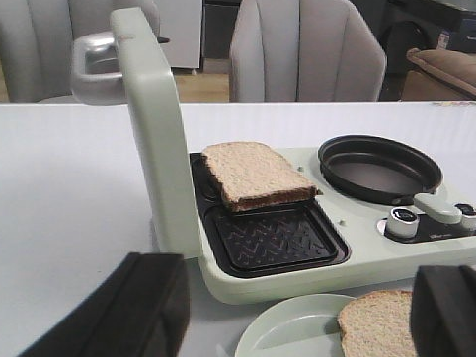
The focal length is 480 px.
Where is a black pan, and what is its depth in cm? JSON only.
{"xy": [375, 170], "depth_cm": 67.1}
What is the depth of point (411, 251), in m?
0.508
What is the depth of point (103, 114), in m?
0.836
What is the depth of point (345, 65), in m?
1.484
